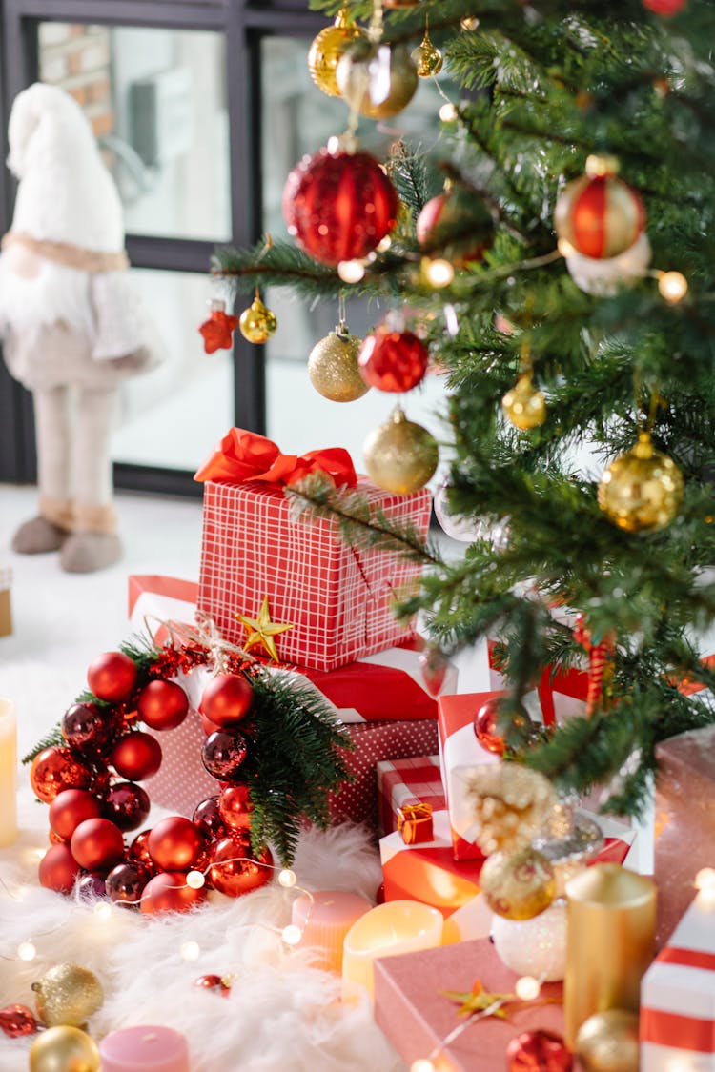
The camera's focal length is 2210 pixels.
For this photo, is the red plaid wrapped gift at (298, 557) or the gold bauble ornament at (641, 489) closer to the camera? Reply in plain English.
The gold bauble ornament, it seems.
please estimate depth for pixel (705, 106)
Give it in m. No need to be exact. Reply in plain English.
About 1.6 m from the camera.
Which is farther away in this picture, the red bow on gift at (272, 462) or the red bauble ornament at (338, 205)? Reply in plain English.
The red bow on gift is the more distant one.
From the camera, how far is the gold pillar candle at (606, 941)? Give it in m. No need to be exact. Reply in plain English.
Looks like 1.7 m.
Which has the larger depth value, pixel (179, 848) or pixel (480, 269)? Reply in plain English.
Pixel (179, 848) is the more distant one.
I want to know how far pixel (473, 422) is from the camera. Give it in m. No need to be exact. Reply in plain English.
Its depth is about 1.7 m.
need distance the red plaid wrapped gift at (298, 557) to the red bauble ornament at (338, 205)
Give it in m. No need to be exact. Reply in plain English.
I'd say 0.7 m.
